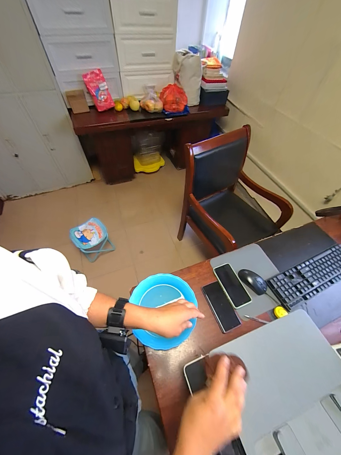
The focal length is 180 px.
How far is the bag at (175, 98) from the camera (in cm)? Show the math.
Opposite edges: (175, 83), (175, 113)
Real size across the line of sight ~ 26.1 cm
Size in the image = 113 - 83 = 30 px
Depth = focal length * real size / size in the image = 180 * 26.1 / 30 = 156.6 cm
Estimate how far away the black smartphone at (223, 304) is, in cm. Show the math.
Opposite edges: (209, 283), (232, 329)
Real size across the line of sight ~ 18.5 cm
Size in the image = sqrt((232 - 209)**2 + (329 - 283)**2) = 51 px
Depth = focal length * real size / size in the image = 180 * 18.5 / 51 = 65.3 cm
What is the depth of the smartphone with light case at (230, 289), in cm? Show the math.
Opposite edges: (220, 265), (244, 305)
Real size across the line of sight ~ 18.1 cm
Size in the image = sqrt((244 - 220)**2 + (305 - 265)**2) = 47 px
Depth = focal length * real size / size in the image = 180 * 18.1 / 47 = 69.3 cm
